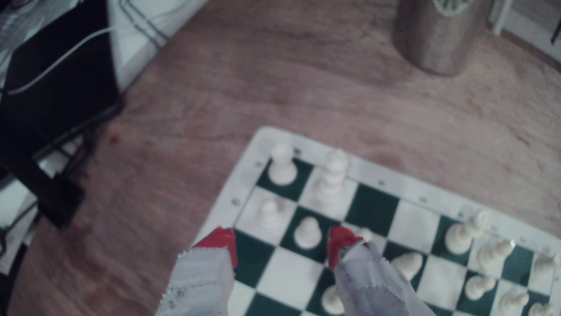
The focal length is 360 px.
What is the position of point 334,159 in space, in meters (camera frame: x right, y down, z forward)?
(0.028, -0.005, 0.247)

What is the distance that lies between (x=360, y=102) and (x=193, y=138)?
0.159 metres

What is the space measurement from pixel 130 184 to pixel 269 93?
158 millimetres

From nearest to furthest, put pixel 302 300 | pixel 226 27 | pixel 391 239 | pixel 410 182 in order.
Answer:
pixel 302 300 → pixel 391 239 → pixel 410 182 → pixel 226 27

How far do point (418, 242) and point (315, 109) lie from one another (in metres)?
0.153

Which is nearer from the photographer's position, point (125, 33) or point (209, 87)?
point (209, 87)

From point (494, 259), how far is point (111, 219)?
0.323m

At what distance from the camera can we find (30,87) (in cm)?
34.0

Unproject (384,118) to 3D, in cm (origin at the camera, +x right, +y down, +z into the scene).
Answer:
(8.4, -4.5, 32.9)

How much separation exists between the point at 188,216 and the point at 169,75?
16.7 cm

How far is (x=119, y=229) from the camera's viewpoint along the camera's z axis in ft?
0.887

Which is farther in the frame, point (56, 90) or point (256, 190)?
point (56, 90)

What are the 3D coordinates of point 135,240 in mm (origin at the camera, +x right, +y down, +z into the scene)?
(-132, 62, 266)

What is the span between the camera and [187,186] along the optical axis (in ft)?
0.958

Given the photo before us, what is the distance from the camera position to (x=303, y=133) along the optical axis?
32.0 centimetres

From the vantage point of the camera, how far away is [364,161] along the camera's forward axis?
30.4 centimetres

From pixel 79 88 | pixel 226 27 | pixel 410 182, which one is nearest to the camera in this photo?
pixel 410 182

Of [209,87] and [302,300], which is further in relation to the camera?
[209,87]

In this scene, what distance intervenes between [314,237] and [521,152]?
0.242 meters

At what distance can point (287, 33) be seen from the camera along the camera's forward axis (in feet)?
1.275

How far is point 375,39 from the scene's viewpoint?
1.270ft

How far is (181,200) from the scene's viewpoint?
28.6 cm

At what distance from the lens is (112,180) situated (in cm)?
29.3
